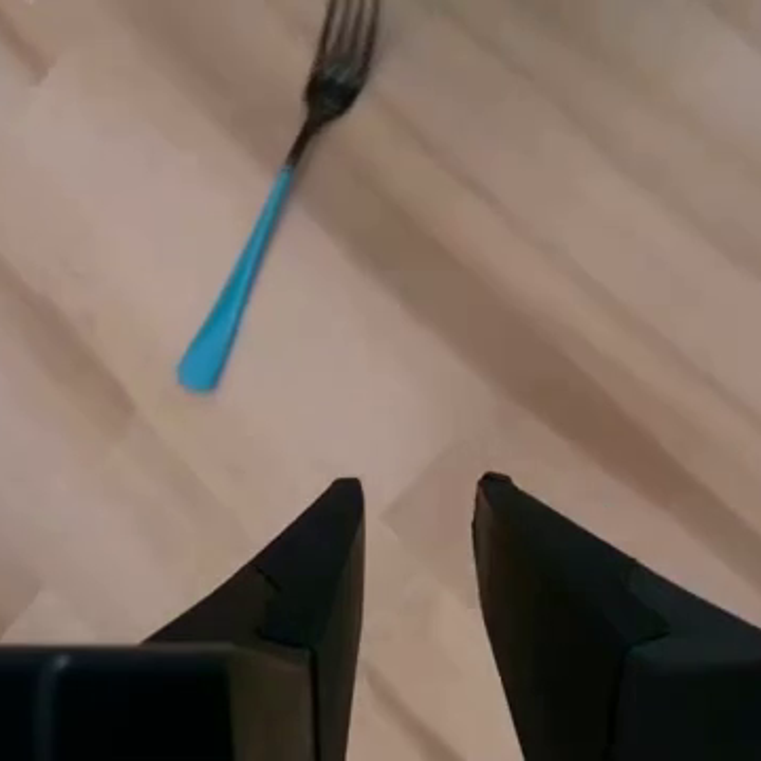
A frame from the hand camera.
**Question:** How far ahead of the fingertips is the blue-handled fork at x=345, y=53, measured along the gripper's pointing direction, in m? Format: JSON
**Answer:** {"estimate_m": 0.194}

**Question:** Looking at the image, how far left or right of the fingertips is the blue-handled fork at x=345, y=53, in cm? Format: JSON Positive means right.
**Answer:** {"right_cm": -1.7}

